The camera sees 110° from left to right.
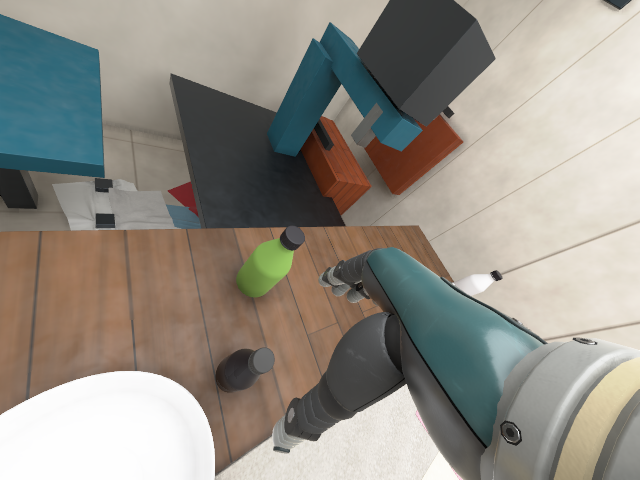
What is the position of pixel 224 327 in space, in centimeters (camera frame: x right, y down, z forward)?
(-16.3, 14.9, 38.5)

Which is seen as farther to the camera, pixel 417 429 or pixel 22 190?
pixel 22 190

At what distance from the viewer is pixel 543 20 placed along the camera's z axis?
0.915 metres

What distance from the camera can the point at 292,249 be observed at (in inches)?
13.53

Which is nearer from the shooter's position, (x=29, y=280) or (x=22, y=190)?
(x=29, y=280)

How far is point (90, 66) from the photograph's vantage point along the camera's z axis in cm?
73.8

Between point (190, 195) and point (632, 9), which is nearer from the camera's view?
point (632, 9)

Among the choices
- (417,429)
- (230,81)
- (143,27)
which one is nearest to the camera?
(417,429)

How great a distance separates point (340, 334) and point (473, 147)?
1.150m

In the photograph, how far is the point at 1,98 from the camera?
54.7 centimetres

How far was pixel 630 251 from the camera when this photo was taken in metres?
0.787

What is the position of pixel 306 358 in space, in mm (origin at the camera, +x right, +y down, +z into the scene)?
(-26, 229, 436)

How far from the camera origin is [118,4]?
0.899 meters

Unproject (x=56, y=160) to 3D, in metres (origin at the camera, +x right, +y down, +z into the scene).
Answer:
(-0.637, -0.192, 0.546)

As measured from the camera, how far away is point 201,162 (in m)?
0.828

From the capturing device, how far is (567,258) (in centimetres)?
89.9

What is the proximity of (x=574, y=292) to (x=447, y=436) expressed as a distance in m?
1.282

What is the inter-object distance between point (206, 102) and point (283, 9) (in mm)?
608

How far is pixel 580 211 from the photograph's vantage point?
34.14 inches

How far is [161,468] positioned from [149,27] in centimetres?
150.1

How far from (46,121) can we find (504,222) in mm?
1630

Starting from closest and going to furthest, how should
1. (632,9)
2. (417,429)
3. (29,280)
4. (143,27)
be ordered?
(29,280) → (417,429) → (632,9) → (143,27)

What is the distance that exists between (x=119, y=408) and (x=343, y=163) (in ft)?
3.875
